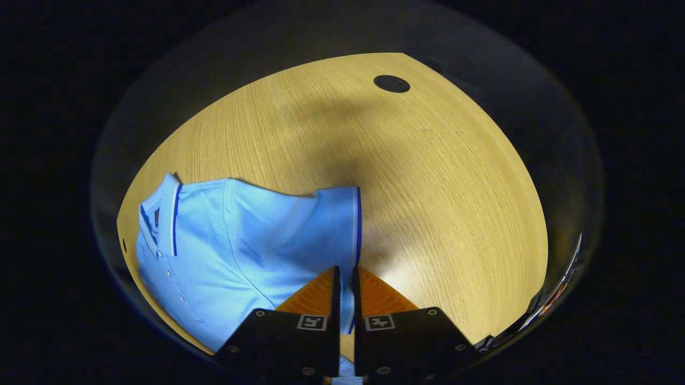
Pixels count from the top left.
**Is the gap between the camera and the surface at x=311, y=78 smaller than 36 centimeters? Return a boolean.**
True

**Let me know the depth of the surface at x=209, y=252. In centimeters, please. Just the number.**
15.2

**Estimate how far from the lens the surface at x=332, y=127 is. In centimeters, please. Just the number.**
18.8

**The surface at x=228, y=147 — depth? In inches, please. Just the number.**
7.3

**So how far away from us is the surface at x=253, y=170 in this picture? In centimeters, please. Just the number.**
17.7

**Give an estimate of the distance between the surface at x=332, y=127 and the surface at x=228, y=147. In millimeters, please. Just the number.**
143

